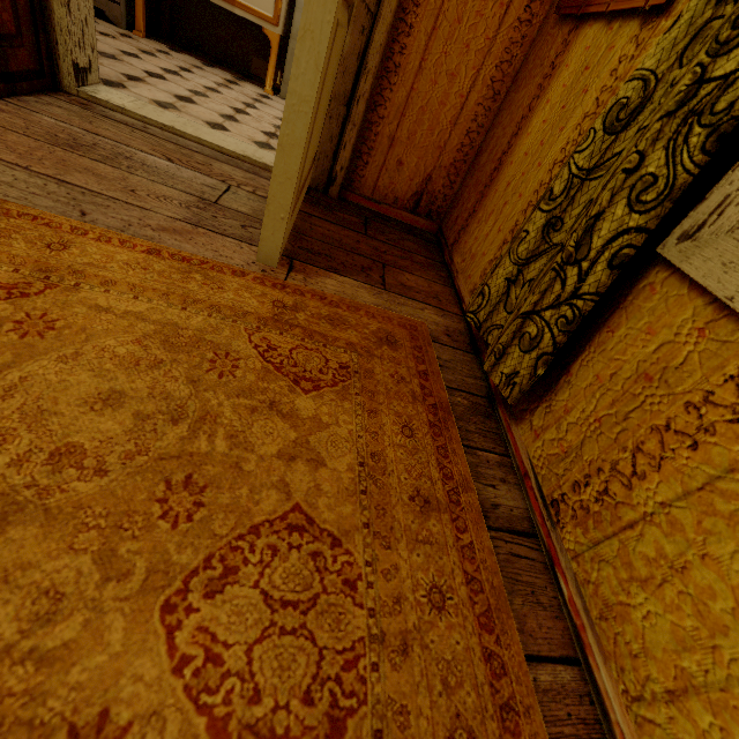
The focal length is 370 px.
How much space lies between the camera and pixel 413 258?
1.87 meters

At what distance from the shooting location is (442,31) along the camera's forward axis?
1.65 m

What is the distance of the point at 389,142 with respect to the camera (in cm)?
193

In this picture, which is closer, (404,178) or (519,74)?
(519,74)

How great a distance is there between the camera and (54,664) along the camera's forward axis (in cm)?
46

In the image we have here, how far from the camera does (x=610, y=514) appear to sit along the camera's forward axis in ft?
2.44

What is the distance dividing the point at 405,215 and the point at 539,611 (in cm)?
201

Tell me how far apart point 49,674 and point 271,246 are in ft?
3.60

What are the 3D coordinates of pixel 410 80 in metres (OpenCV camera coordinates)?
(0.20, -1.38, 1.76)

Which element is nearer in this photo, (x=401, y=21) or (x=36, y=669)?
(x=36, y=669)

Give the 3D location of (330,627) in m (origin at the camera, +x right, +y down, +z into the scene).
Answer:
(-0.06, 0.42, 0.60)

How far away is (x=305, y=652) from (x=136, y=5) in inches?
179

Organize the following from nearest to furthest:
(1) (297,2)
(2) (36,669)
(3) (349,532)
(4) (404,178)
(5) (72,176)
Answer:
(2) (36,669) < (3) (349,532) < (5) (72,176) < (4) (404,178) < (1) (297,2)

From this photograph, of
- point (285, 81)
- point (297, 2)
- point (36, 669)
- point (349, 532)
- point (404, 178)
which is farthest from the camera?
point (285, 81)

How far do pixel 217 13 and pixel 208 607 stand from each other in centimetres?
489

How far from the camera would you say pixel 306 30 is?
870mm

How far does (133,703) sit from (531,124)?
197cm

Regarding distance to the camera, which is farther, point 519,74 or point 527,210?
point 519,74

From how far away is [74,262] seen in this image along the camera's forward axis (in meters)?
0.96

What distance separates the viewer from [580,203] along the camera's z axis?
3.06 ft

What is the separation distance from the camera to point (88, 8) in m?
1.69

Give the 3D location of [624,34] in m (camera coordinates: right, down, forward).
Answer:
(0.75, -0.99, 1.09)

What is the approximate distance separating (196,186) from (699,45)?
161 centimetres
